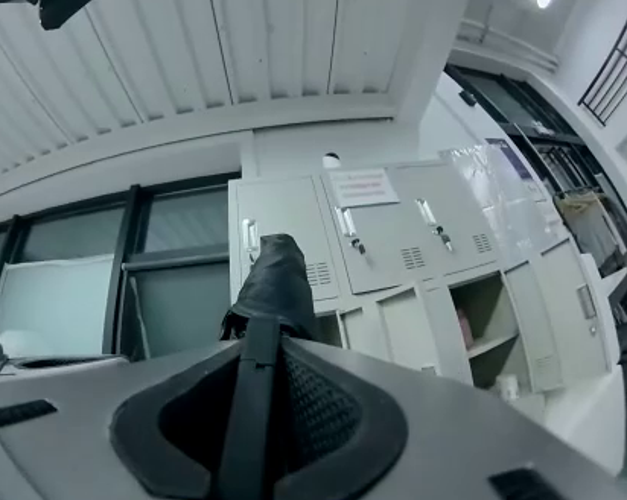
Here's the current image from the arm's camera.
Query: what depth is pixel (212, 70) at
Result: 113 cm
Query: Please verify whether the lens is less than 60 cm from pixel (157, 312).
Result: Nope
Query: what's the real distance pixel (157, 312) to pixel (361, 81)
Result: 214 cm
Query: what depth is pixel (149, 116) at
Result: 124 cm
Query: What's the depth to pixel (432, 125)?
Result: 167 cm
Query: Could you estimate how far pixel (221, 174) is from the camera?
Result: 162 cm
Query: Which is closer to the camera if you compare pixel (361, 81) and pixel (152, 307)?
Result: Pixel (152, 307)
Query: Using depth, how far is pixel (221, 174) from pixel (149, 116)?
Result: 72 cm
